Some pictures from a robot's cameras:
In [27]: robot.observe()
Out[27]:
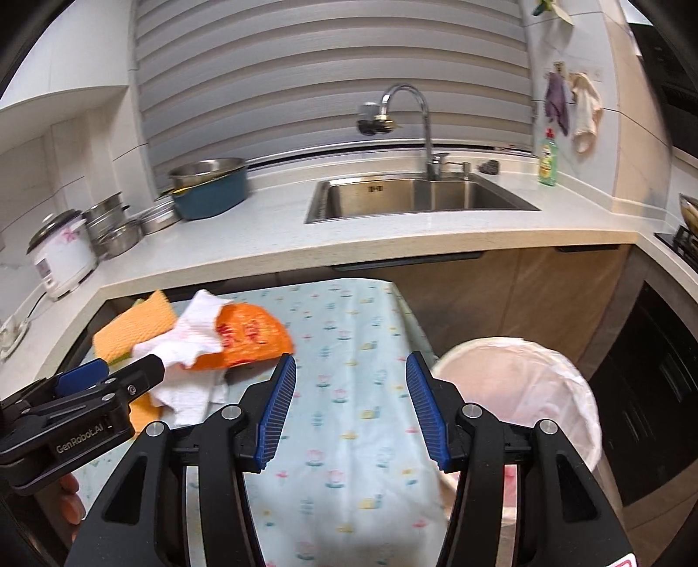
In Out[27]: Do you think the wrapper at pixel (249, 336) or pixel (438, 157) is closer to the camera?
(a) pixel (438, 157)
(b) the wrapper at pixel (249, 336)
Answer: (b)
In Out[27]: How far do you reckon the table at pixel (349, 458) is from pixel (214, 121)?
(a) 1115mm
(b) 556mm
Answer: (a)
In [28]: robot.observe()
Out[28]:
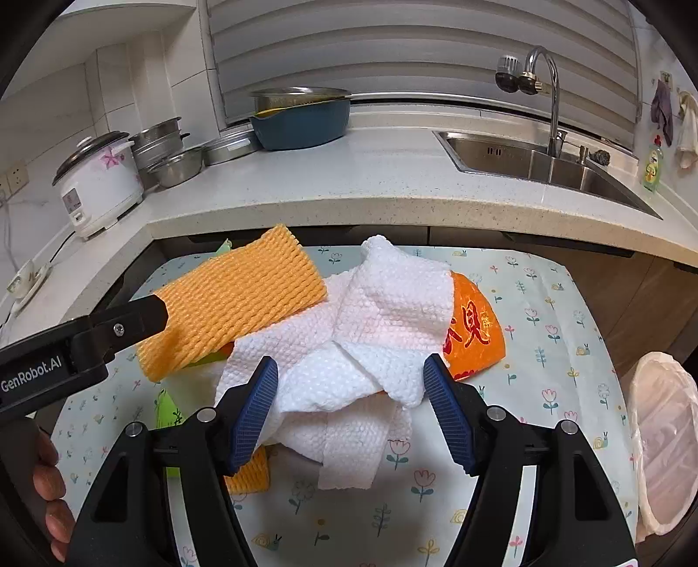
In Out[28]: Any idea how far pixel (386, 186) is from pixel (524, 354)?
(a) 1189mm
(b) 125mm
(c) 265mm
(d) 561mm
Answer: (c)
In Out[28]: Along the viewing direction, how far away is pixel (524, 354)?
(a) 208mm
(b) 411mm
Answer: (a)
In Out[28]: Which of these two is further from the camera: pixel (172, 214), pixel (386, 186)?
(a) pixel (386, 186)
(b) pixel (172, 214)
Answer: (b)
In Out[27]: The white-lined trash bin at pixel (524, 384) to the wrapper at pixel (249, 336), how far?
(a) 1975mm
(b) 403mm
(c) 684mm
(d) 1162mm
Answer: (b)
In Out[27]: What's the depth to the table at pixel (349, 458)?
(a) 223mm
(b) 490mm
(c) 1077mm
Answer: (a)
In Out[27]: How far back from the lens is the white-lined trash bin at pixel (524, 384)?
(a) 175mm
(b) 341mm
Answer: (b)
